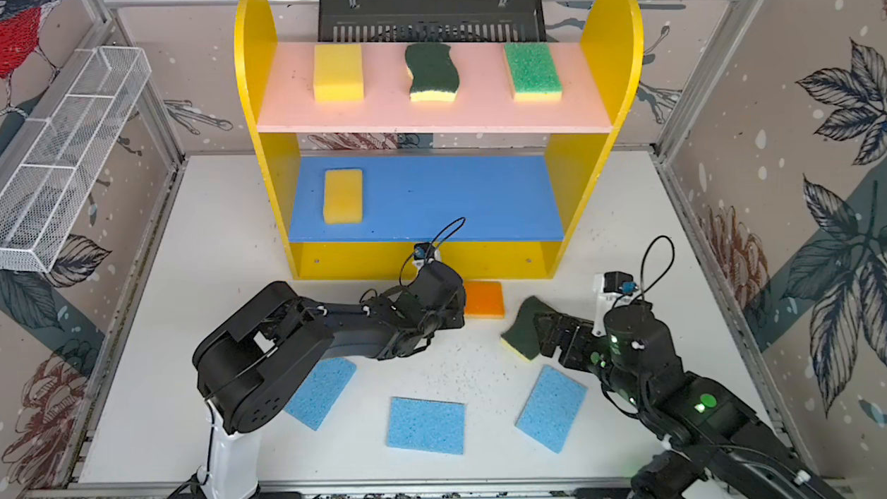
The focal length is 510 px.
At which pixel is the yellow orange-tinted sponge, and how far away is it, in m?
(342, 188), 0.946 m
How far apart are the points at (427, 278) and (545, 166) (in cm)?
41.6
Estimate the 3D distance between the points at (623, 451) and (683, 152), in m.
0.741
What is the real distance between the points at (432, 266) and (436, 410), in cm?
25.7
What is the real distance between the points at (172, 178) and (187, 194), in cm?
11.6
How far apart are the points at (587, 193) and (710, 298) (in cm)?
40.2
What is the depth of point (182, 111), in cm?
118.8
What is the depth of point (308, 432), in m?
0.833
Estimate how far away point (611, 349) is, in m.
0.615
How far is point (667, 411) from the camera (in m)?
0.561
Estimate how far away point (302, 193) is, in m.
0.970
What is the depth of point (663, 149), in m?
1.246
